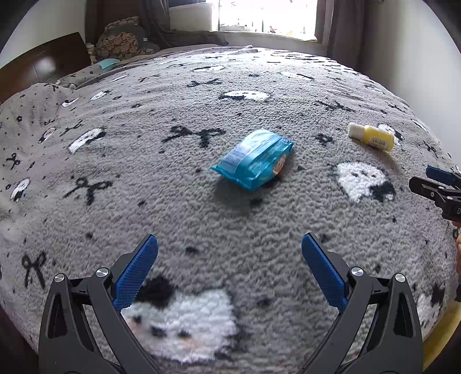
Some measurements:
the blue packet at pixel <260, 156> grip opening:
0.047 metres
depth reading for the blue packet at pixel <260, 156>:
0.162 metres
